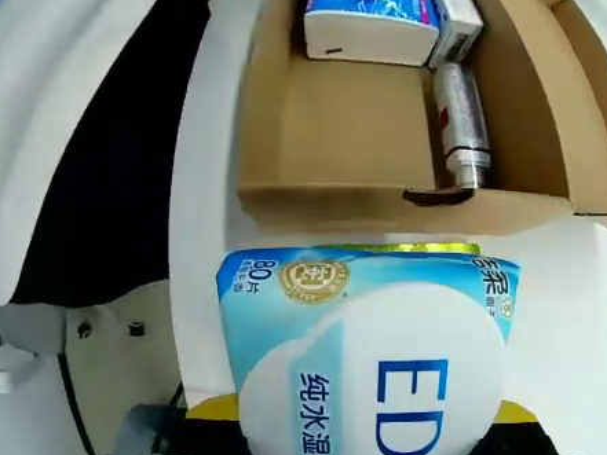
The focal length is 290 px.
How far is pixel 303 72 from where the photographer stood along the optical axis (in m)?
0.22

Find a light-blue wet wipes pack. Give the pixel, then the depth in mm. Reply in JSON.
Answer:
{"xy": [364, 400], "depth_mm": 60}

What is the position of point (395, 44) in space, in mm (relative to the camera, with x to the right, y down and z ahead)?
(63, -147, 187)

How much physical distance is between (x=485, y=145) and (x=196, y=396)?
0.27m

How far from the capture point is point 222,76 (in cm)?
22.7

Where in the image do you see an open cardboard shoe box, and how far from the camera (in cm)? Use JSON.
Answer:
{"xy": [329, 125], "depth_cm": 20.4}

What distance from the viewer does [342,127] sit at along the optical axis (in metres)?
0.20

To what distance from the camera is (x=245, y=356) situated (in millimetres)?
70

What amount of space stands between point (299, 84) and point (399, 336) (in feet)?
0.69

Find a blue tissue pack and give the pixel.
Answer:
[364, 8]

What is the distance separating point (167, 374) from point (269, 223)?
103.8 centimetres

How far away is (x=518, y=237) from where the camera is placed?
180 millimetres

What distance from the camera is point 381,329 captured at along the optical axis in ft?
0.20

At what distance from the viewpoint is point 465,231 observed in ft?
0.54

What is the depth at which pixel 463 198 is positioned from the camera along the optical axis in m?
0.10

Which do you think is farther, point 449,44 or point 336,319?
point 449,44

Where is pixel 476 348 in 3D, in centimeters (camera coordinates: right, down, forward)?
(4.0, 2.8, 5.5)

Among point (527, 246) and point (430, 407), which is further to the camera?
point (527, 246)

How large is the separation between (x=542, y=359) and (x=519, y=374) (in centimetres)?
2.8

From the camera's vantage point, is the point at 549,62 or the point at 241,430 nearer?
the point at 241,430

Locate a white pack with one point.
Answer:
(453, 8)

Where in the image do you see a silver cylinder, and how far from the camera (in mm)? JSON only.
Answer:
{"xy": [460, 118], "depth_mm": 168}
